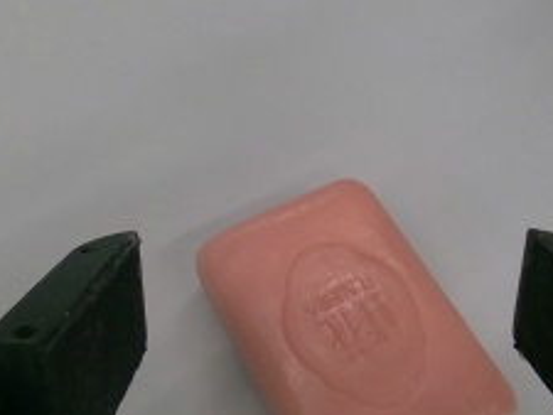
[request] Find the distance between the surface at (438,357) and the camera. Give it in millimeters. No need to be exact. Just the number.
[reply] 125
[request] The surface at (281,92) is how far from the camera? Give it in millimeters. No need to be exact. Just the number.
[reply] 197
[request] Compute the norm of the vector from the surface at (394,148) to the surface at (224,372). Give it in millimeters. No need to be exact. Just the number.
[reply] 95
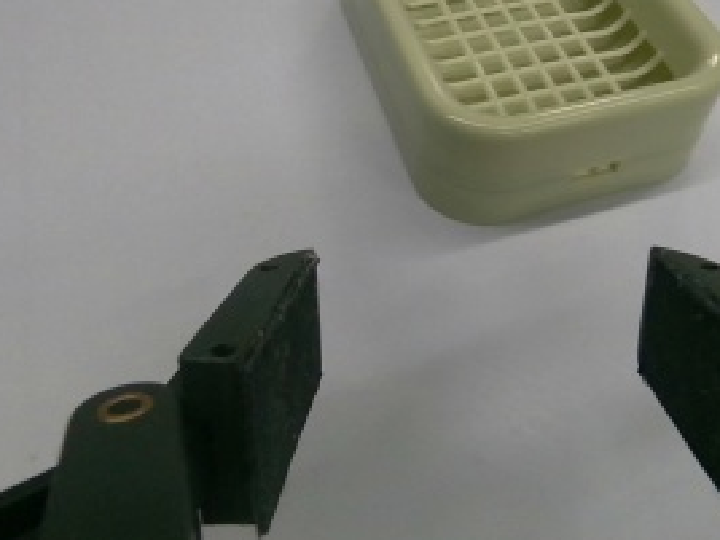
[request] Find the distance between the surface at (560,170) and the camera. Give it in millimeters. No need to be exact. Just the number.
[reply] 144
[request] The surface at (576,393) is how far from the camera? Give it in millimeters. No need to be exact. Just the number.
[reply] 130
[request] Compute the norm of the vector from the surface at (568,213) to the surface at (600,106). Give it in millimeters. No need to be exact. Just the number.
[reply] 32
